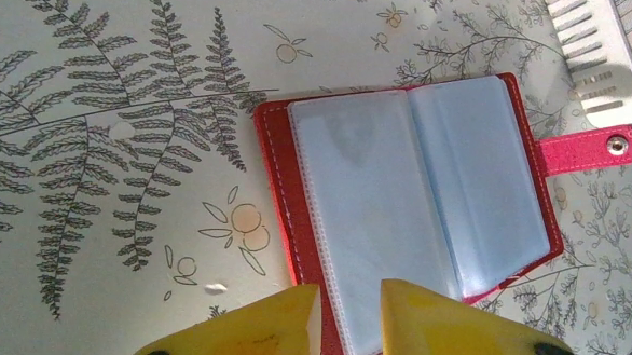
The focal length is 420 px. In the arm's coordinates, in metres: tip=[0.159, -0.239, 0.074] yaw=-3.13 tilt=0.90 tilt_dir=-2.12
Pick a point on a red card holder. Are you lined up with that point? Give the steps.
Red card holder: pixel (621, 145)
Going straight down, the gripper lands at: (252, 291)
Offset right in the picture ≈ 0.184 m
Offset up in the picture ≈ 0.067 m
Picture right, in the arm's axes = (cos(yaw), sin(yaw)) = (cos(-3.13), sin(-3.13)) = (-1.000, -0.012)
Picture up, in the arm's axes = (-sin(yaw), cos(yaw)) = (0.012, -1.000)
Move = offset right * picture right + offset up * picture up = 0.184 * (-1.000, -0.012) + 0.067 * (0.012, -1.000) = (-0.183, -0.069) m
Goal = tip + move = (0.159, -0.239) + (-0.183, -0.069) = (-0.024, -0.308) m
Distance to move = sqrt((-0.183)^2 + (-0.069)^2) = 0.196 m
Lined up (within 0.02 m)? 0.196 >= 0.02, so no
